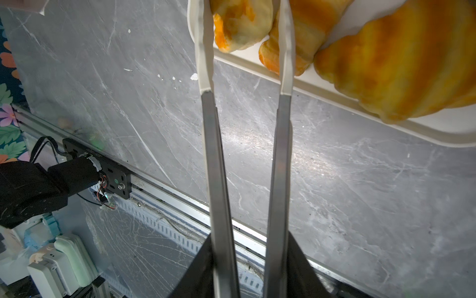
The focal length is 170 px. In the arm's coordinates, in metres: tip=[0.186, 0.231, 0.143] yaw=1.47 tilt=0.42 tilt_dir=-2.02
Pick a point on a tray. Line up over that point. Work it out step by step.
Tray: at (435, 130)
Spot straight below the gripper: (288, 153)
Gap right in the picture: about 0.130 m
Gap up in the picture: about 0.041 m
Picture right, in the arm's axes = (cos(yaw), sin(yaw)) = (cos(1.47), sin(1.47)) = (0.101, 0.995)
Picture up, in the arm's axes = (-sin(yaw), cos(yaw)) = (-0.995, 0.101)
Move = gap right * picture right + gap up * picture up = 0.130 * (0.101, 0.995) + 0.041 * (-0.995, 0.101) = (-0.028, 0.133) m
Target = tip + move = (0.186, 0.231) + (-0.028, 0.133) = (0.158, 0.364) m
Distance to move = sqrt((-0.028)^2 + 0.133^2) = 0.136 m
Lined up to begin with (within 0.02 m)? 0.136 >= 0.02, so no
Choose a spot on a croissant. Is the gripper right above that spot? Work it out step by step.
Croissant: at (404, 66)
Spot straight below the gripper: (288, 153)
Gap right in the picture: about 0.079 m
Gap up in the picture: about 0.088 m
Picture right, in the arm's axes = (cos(yaw), sin(yaw)) = (cos(1.47), sin(1.47)) = (0.101, 0.995)
Picture up, in the arm's axes = (-sin(yaw), cos(yaw)) = (-0.995, 0.101)
Move = gap right * picture right + gap up * picture up = 0.079 * (0.101, 0.995) + 0.088 * (-0.995, 0.101) = (-0.080, 0.087) m
Target = tip + move = (0.186, 0.231) + (-0.080, 0.087) = (0.106, 0.318) m
Distance to move = sqrt((-0.080)^2 + 0.087^2) = 0.118 m
Lined up (within 0.02 m)? 0.118 >= 0.02, so no
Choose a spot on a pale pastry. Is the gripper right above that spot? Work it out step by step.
Pale pastry: at (250, 24)
Spot straight below the gripper: (288, 153)
Gap right in the picture: about -0.030 m
Gap up in the picture: about 0.122 m
Picture right, in the arm's axes = (cos(yaw), sin(yaw)) = (cos(1.47), sin(1.47)) = (0.101, 0.995)
Picture up, in the arm's axes = (-sin(yaw), cos(yaw)) = (-0.995, 0.101)
Move = gap right * picture right + gap up * picture up = -0.030 * (0.101, 0.995) + 0.122 * (-0.995, 0.101) = (-0.124, -0.018) m
Target = tip + move = (0.186, 0.231) + (-0.124, -0.018) = (0.062, 0.213) m
Distance to move = sqrt((-0.124)^2 + (-0.018)^2) = 0.125 m
Lined up (within 0.02 m)? 0.125 >= 0.02, so no
